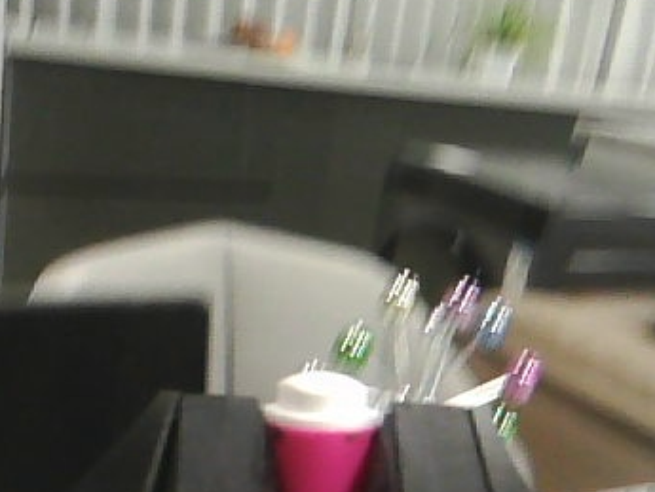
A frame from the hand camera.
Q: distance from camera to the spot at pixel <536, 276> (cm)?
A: around 180.2 centimetres
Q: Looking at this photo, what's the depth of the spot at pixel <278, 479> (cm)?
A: around 10.6 centimetres
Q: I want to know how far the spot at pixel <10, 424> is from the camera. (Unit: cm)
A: around 46.1 centimetres
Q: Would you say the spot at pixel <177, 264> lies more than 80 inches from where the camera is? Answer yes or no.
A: no
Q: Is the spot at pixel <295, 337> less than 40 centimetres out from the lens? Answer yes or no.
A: no
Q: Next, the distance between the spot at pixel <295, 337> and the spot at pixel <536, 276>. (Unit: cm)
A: around 104.9 centimetres
